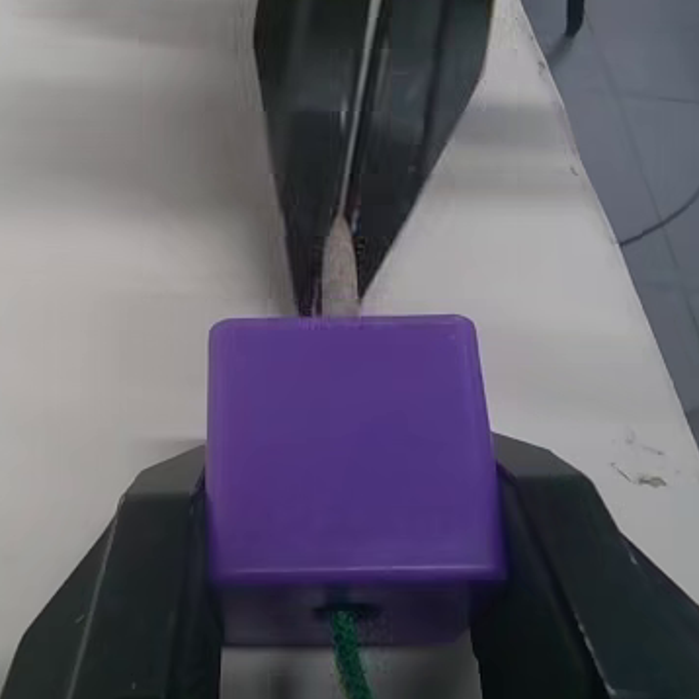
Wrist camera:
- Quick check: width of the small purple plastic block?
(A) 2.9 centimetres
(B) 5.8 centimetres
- A
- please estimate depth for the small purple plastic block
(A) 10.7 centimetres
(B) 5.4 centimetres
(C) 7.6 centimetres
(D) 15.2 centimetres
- C
